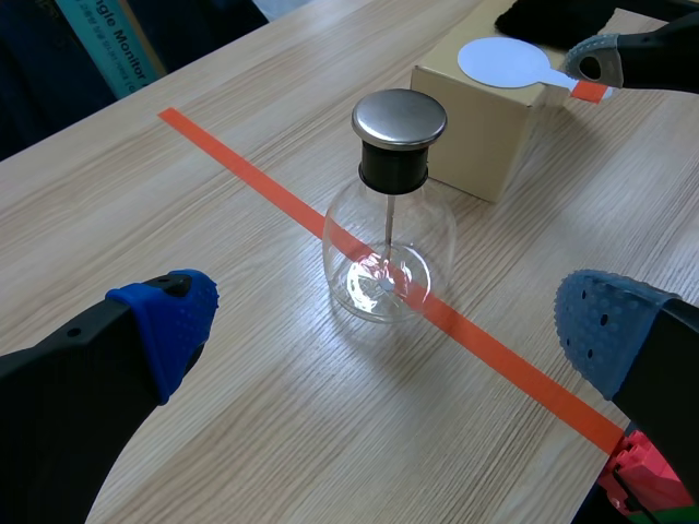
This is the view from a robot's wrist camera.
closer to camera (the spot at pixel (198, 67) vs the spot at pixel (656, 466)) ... the spot at pixel (656, 466)
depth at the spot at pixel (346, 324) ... 32.6 centimetres
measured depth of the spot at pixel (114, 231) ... 39.1 centimetres
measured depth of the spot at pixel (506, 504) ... 25.5 centimetres
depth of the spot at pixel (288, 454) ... 27.7 centimetres
